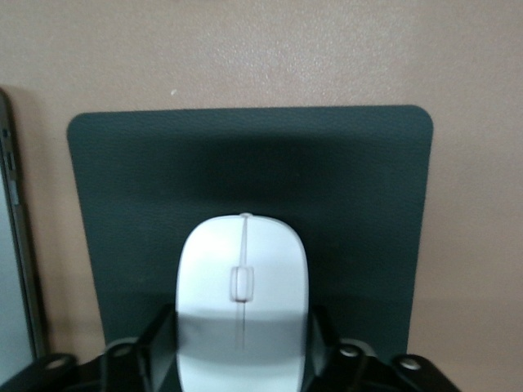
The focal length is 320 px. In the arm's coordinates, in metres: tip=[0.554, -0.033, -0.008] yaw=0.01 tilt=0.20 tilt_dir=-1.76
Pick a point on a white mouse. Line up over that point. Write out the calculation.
White mouse: pixel (242, 301)
Going straight down, the gripper lands at: (244, 319)
Offset right in the image ≈ 0.002 m
Offset up in the image ≈ 0.024 m
Image right, in the arm's axes = (cos(yaw), sin(yaw)) = (cos(0.01), sin(0.01)) = (1.000, 0.010)
Image up, in the arm's axes = (-sin(yaw), cos(yaw)) = (-0.010, 1.000)
Move = offset right × image right + offset up × image up = 0.002 × (1.000, 0.010) + 0.024 × (-0.010, 1.000) = (0.002, 0.024) m
New position = tip + move = (0.554, -0.033) + (0.002, 0.024) = (0.556, -0.009) m
Distance to move = √(0.002² + 0.024²) = 0.024 m
Already lined up (within 0.02 m)? 0.024 ≥ 0.02, so no
